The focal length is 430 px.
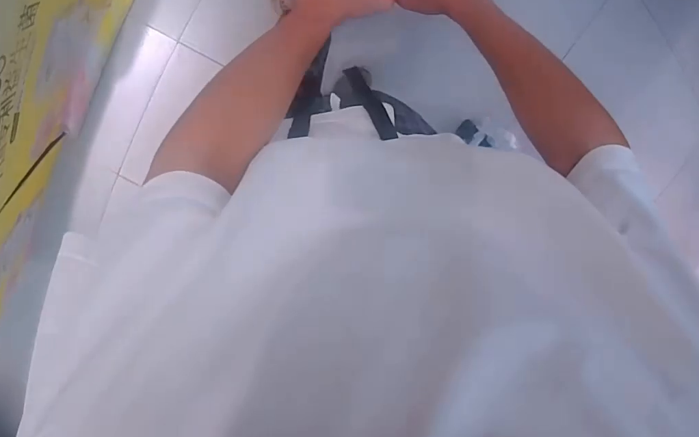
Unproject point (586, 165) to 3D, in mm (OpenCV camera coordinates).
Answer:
(189, -37, 298)

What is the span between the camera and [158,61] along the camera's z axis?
1240 mm

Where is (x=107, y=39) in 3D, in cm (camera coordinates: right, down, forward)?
(-78.4, -56.6, 111.5)

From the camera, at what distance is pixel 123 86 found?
1271 millimetres

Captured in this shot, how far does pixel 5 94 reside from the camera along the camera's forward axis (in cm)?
67.6

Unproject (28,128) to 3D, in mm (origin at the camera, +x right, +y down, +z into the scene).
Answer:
(-911, -232, 928)

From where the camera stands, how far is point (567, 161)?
33.4 cm

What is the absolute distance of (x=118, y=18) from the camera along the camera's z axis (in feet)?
3.569

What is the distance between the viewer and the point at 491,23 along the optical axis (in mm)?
397

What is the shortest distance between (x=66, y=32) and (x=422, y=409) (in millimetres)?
1246

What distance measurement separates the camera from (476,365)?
19.0 centimetres

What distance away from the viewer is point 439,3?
428 millimetres

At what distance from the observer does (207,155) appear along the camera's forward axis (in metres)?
0.299
